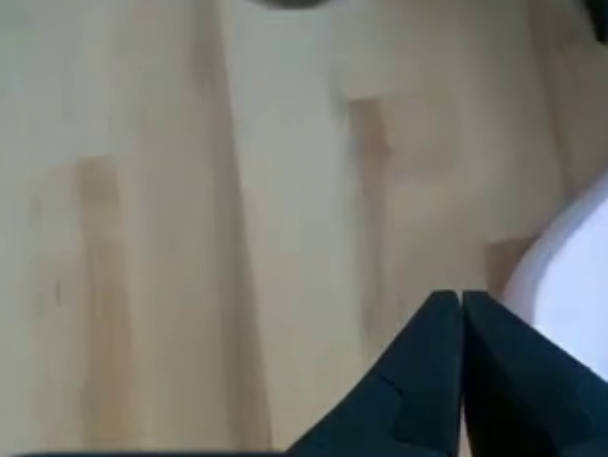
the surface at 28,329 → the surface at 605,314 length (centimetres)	20.4
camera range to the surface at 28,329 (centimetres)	23.7
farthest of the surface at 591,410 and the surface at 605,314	surface at 605,314
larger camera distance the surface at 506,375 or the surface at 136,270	surface at 136,270
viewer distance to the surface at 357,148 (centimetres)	24.6
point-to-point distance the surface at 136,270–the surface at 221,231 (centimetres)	3.2
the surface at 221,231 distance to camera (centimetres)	24.1
